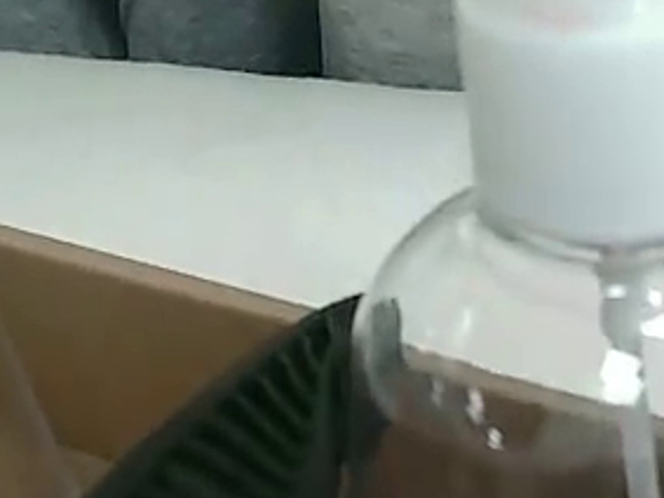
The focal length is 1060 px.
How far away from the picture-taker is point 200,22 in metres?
0.408

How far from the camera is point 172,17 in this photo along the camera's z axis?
41.0 centimetres

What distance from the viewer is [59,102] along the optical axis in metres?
0.379

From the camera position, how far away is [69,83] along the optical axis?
38.9 cm

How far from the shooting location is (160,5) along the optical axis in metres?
0.409
